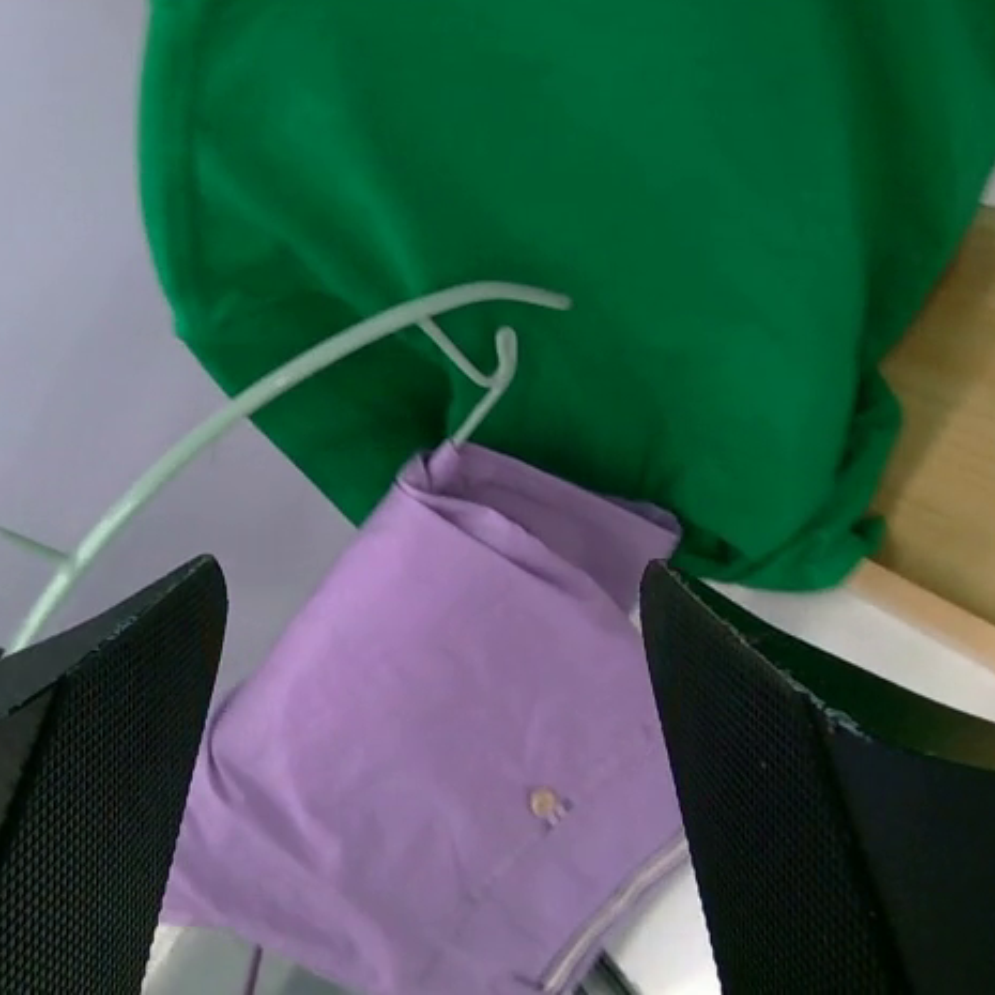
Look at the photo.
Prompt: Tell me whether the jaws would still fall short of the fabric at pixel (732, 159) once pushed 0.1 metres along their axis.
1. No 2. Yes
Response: 2. Yes

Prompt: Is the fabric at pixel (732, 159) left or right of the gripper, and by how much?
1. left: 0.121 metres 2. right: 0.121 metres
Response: 2. right: 0.121 metres

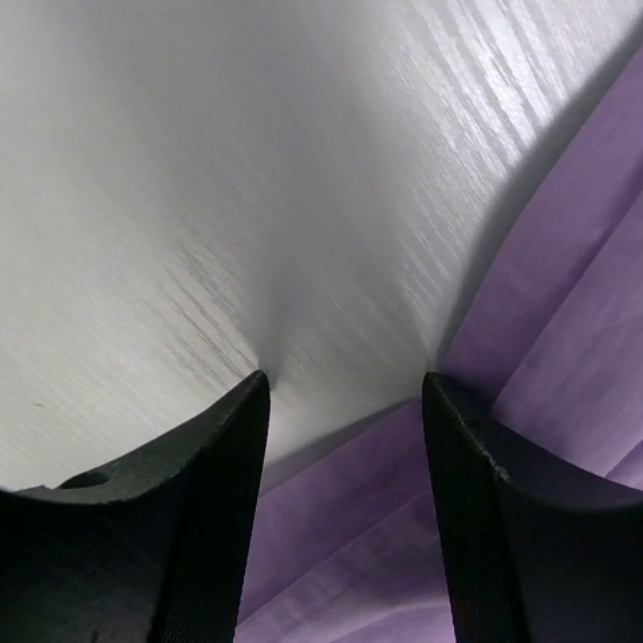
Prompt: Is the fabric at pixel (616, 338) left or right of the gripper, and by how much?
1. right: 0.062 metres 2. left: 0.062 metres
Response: 1. right: 0.062 metres

